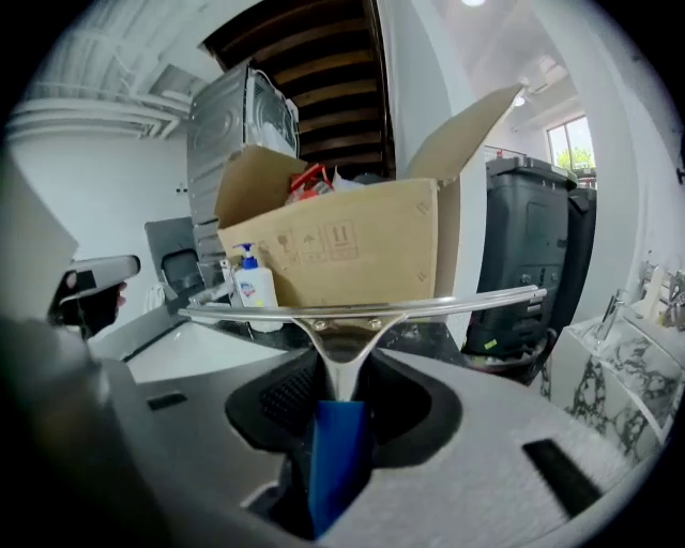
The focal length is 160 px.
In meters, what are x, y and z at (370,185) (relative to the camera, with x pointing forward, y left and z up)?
(0.229, -0.041, 0.128)

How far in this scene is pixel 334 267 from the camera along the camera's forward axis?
12.10 inches

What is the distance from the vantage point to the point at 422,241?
0.826ft

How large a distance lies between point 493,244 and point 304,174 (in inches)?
29.95

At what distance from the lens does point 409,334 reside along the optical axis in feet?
0.978

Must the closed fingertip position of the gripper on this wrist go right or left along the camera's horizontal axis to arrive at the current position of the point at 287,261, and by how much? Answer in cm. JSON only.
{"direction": "left", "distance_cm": 11.3}

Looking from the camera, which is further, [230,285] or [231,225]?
[231,225]

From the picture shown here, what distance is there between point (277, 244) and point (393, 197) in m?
0.238

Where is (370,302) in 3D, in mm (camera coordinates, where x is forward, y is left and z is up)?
(327, -55, -69)

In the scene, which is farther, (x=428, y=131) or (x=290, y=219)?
(x=428, y=131)

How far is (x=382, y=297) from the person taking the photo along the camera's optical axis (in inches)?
12.42

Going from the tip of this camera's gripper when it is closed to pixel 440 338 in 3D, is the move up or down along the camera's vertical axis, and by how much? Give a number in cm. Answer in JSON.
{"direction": "down", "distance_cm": 8.3}

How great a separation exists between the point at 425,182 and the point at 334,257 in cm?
19.7

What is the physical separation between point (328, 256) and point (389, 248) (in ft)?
0.367

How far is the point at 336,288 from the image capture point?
330mm

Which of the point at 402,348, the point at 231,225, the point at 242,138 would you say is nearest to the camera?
the point at 402,348

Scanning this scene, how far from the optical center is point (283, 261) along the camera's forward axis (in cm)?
33.3

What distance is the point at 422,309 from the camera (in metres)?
0.115

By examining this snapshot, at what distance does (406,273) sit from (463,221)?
325 mm

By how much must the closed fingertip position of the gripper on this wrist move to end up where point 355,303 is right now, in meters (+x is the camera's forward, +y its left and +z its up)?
(0.229, -0.032, -0.019)

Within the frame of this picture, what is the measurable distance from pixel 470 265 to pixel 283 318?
0.570m

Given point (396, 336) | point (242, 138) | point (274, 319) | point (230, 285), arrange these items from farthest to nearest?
point (242, 138) → point (230, 285) → point (396, 336) → point (274, 319)

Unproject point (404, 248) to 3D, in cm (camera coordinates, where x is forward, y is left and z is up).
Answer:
(26.4, -10.2, 3.5)

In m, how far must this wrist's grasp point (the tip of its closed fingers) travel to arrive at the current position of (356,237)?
0.199

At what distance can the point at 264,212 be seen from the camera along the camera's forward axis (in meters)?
0.583

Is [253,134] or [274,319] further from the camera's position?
[253,134]

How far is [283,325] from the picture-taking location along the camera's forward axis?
0.361 metres
